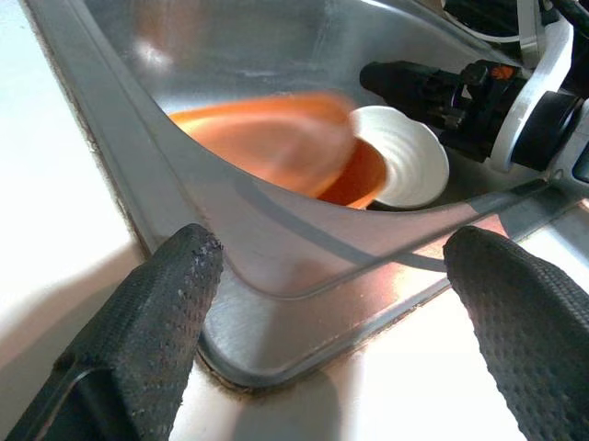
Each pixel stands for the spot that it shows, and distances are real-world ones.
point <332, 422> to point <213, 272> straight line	5.6 centimeters
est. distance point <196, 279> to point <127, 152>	8.7 centimeters
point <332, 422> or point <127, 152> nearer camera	point <332, 422>
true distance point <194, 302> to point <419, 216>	12.4 centimeters
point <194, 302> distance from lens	8.2 centimeters
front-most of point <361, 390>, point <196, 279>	point <196, 279>
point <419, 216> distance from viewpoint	17.5 centimeters
